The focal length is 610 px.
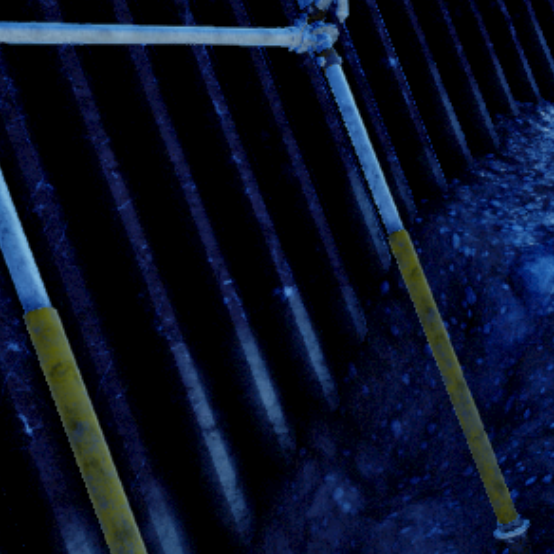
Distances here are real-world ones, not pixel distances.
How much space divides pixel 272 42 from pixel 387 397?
2759 millimetres

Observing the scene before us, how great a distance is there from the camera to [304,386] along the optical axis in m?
4.87

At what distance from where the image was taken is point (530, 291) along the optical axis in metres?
4.42

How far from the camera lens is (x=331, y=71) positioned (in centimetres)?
297

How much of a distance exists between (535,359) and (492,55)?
4.40 m

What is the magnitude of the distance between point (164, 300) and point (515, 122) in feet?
14.7

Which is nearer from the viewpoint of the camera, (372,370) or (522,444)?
(522,444)

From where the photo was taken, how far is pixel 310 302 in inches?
205

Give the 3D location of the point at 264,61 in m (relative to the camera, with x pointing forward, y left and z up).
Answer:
(5.72, 0.04, 1.84)

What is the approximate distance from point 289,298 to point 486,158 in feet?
9.58

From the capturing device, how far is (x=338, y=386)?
4.92 metres

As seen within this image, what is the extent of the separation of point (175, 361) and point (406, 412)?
1.72 metres

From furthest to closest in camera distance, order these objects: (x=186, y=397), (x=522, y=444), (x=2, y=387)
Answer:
(x=186, y=397)
(x=2, y=387)
(x=522, y=444)

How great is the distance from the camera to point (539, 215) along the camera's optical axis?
520 cm

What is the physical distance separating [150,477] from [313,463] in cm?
112

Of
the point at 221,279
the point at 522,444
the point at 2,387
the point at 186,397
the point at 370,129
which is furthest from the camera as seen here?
the point at 370,129

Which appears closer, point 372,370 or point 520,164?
point 372,370

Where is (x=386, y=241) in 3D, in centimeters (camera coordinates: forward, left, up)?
(564, -104, 31)

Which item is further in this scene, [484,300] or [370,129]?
[370,129]

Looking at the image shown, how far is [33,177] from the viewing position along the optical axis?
463 cm

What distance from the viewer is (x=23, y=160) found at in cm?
465

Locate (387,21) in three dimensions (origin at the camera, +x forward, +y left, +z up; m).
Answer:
(6.68, -1.23, 2.66)

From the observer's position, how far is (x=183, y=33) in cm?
272
